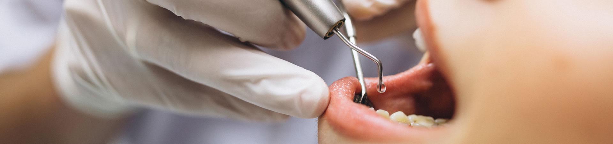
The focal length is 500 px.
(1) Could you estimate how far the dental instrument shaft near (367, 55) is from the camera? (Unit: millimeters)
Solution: 145 millimetres
